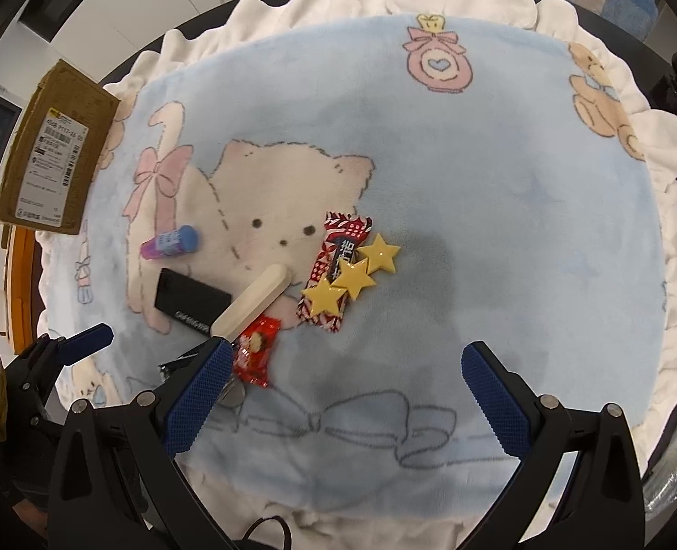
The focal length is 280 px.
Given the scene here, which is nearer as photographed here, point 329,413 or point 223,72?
point 329,413

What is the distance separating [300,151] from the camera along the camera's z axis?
170mm

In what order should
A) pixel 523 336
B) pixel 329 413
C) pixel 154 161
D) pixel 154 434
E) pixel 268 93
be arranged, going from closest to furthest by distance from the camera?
pixel 154 434 → pixel 523 336 → pixel 329 413 → pixel 268 93 → pixel 154 161

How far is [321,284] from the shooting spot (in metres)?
0.141

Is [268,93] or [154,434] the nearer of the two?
[154,434]

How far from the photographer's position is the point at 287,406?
0.157 meters

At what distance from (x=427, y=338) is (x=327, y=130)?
0.145 metres

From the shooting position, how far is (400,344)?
0.481ft

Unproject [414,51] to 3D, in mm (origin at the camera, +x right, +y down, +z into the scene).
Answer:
(59, -175, 158)

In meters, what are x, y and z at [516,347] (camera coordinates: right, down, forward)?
(0.102, 0.043, 0.131)

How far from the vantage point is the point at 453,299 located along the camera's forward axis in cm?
14.2

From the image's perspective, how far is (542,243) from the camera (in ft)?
0.432

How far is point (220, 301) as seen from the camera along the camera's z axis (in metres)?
0.164

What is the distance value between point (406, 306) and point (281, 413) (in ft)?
0.337

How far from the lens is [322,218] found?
0.162 m

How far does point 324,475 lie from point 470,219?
7.28 inches

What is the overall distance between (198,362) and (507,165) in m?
0.193

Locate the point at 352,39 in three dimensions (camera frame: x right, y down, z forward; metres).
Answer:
(0.010, -0.198, 0.169)

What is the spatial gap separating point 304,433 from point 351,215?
13.8 centimetres

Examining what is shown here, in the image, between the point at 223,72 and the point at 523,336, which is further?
the point at 223,72

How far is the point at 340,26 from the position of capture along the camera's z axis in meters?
0.172

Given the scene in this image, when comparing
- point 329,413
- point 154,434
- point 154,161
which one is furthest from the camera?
point 154,161

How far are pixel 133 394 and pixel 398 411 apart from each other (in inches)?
9.24
